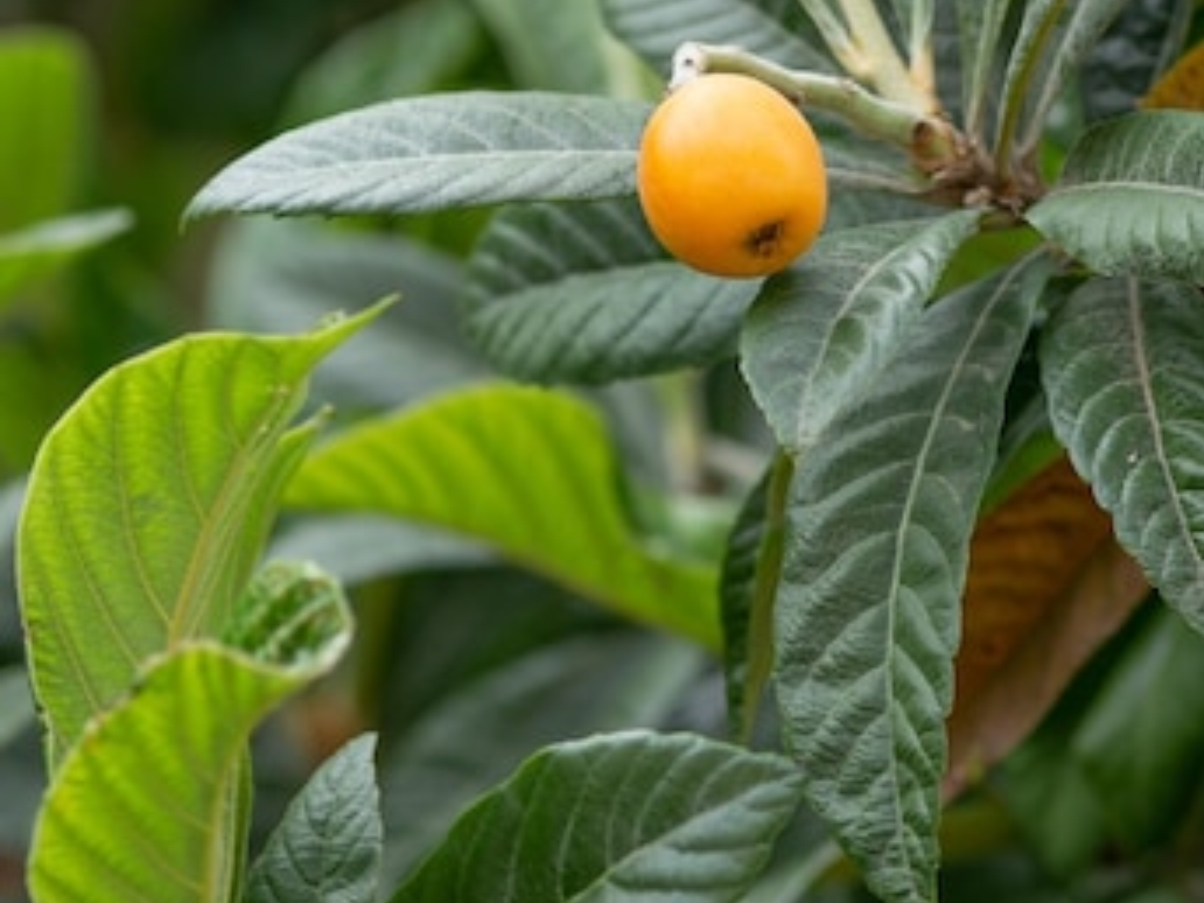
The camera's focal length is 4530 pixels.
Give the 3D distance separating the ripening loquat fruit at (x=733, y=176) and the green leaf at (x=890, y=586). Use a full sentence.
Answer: The ripening loquat fruit at (x=733, y=176) and the green leaf at (x=890, y=586) sit about 9.0 cm from each other.
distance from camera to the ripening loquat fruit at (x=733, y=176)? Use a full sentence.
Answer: Relative to the camera, the ripening loquat fruit at (x=733, y=176) sits at a depth of 85.5 cm.
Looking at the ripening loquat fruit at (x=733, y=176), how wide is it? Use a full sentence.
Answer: Measured across, the ripening loquat fruit at (x=733, y=176) comes to 3.6 cm.
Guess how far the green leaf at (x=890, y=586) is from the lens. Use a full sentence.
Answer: The image puts the green leaf at (x=890, y=586) at a depth of 88.1 cm.
